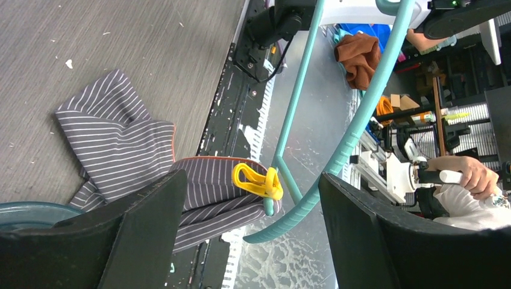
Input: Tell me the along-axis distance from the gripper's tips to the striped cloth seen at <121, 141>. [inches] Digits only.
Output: 4.5
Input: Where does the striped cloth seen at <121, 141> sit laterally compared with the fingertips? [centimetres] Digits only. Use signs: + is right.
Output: -15.3
